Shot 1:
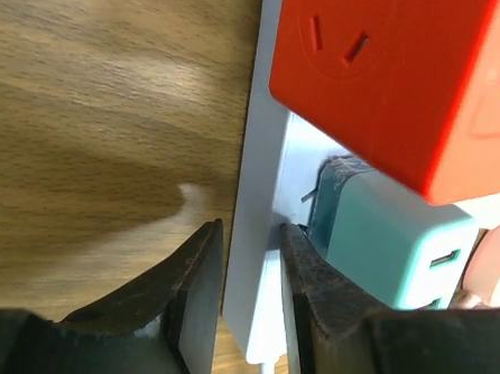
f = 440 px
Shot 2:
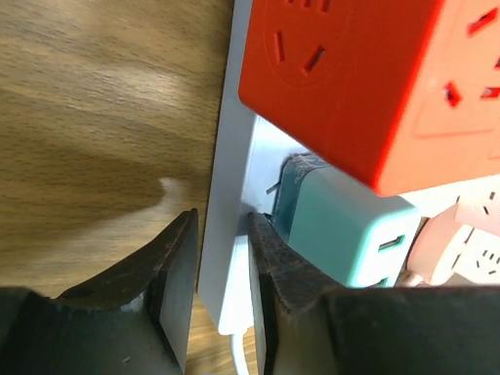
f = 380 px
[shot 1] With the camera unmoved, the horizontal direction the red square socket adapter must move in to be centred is left.
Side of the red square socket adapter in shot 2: right.
